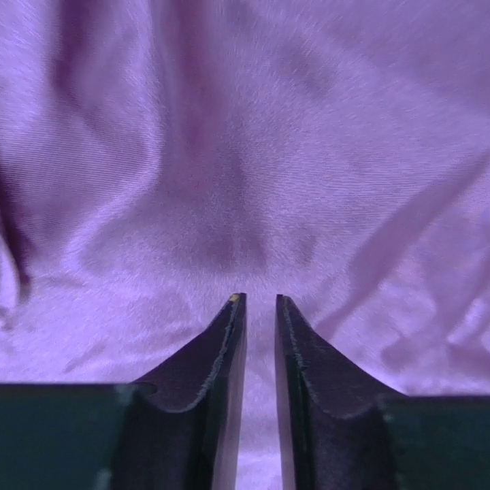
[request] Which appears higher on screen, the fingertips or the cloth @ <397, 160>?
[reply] The cloth @ <397, 160>
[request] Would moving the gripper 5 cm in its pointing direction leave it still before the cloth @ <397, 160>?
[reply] Nope
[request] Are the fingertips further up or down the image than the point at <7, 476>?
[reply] Up
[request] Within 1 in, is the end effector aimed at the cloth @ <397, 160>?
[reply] Nope
